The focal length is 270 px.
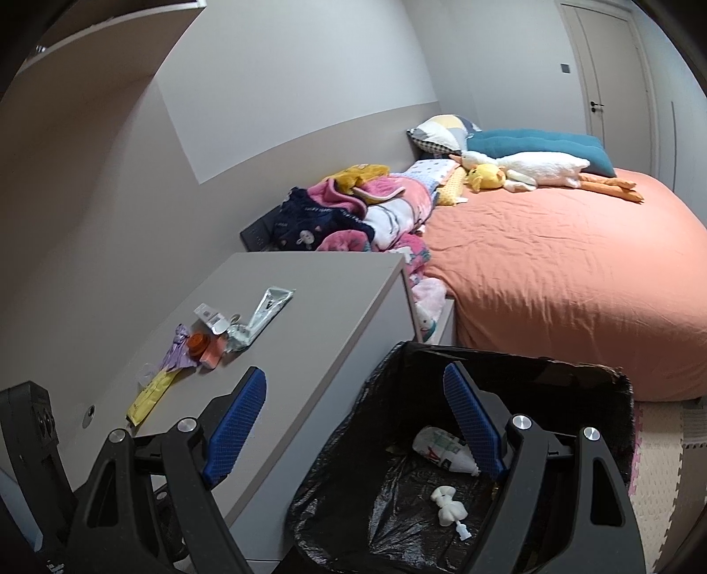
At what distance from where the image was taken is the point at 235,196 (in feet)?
2.212

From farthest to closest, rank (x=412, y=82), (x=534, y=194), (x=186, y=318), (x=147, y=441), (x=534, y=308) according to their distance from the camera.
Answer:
1. (x=412, y=82)
2. (x=534, y=194)
3. (x=534, y=308)
4. (x=186, y=318)
5. (x=147, y=441)

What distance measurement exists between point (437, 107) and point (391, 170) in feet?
4.721

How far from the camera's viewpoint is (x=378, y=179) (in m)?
0.908

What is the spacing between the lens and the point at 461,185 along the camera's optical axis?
51.17 inches

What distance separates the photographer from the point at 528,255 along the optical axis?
0.767 m

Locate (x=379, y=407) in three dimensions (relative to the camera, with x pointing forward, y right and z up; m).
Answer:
(0.377, 0.036, -0.164)

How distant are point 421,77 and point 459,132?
896 mm

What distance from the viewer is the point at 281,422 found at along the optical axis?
25.4 centimetres

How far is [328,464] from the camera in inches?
11.62

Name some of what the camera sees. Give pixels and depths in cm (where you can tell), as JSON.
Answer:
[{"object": "black liner", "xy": [397, 508], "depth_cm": 36.5}, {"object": "white bottle", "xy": [446, 448], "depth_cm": 40.1}, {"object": "orange sheet", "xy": [552, 270], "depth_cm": 68.2}, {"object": "door", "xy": [618, 80]}]

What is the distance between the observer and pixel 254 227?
29.17 inches

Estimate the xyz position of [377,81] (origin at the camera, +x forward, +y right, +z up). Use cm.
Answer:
(122.2, 13.1, 126.8)

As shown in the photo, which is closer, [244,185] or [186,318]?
[186,318]

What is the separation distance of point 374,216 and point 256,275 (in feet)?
1.324

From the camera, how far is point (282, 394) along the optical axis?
0.931 feet

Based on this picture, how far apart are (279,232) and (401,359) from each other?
536mm

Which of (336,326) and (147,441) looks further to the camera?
(336,326)
